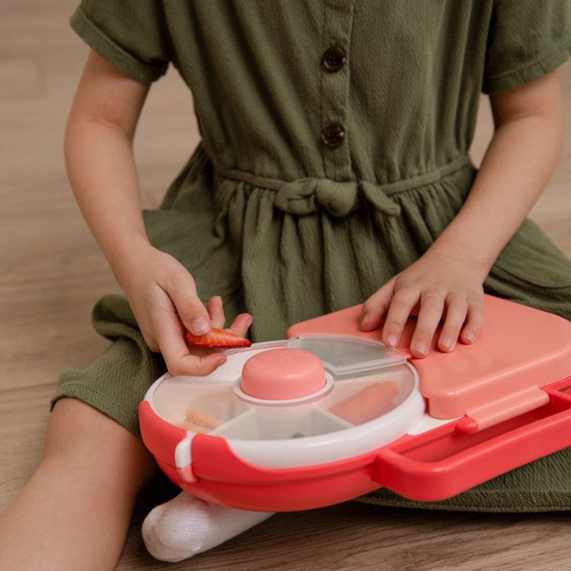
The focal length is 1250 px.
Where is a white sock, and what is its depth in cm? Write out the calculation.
Location: (193, 527)
Edge pixels: (143, 535), (273, 513)
Apparent size = sqrt((273 - 143)^2 + (535 - 513)^2) = 132 px
True size ≈ 8.3 cm
Depth = focal length * true size / apparent size = 1250 * 8.3 / 132 = 78.6 cm
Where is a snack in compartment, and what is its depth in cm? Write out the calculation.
Location: (367, 403)
Edge pixels: (332, 413), (398, 390)
Apparent size = sqrt((398 - 332)^2 + (413 - 390)^2) = 70 px
True size ≈ 4.3 cm
Depth = focal length * true size / apparent size = 1250 * 4.3 / 70 = 76.8 cm
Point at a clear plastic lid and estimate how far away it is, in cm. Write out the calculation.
Location: (309, 415)
Edge pixels: (154, 408), (417, 376)
Apparent size = sqrt((417 - 154)^2 + (408 - 376)^2) = 265 px
True size ≈ 16.5 cm
Depth = focal length * true size / apparent size = 1250 * 16.5 / 265 = 77.8 cm
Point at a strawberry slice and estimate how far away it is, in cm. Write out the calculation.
Location: (217, 340)
Edge pixels: (185, 337), (251, 341)
Apparent size = sqrt((251 - 185)^2 + (341 - 337)^2) = 66 px
True size ≈ 4.3 cm
Depth = focal length * true size / apparent size = 1250 * 4.3 / 66 = 81.4 cm
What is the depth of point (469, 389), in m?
0.77
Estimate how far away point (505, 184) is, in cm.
96.8
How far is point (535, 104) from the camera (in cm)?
99.4
